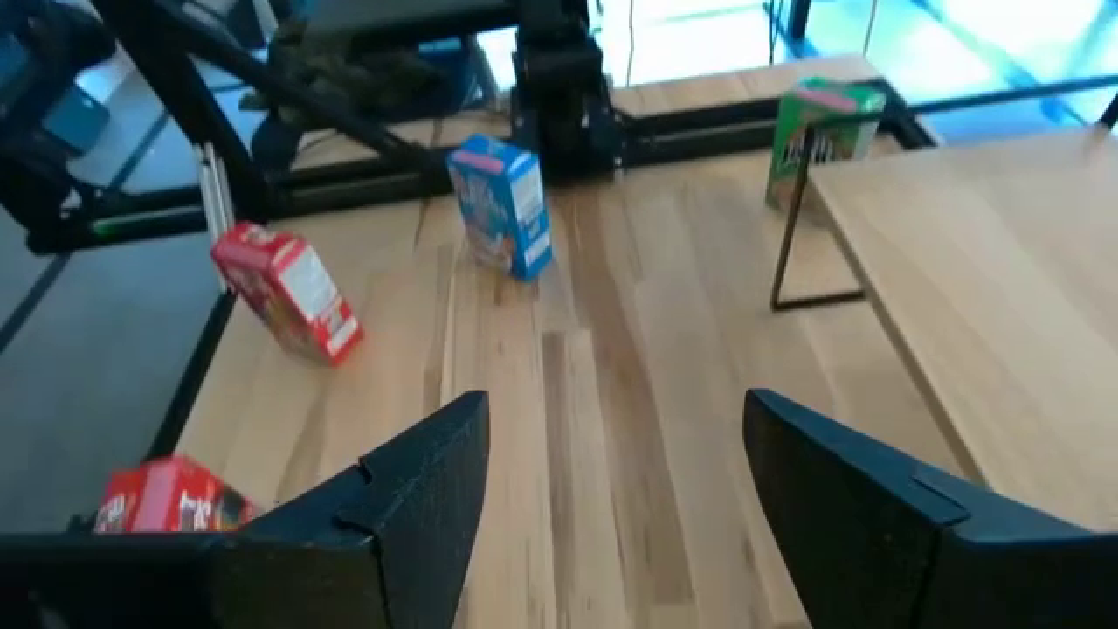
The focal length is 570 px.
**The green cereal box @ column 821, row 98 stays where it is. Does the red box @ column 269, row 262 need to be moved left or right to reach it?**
right

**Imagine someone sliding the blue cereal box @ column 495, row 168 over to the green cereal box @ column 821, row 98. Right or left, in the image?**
right

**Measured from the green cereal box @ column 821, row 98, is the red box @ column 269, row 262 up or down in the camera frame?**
down

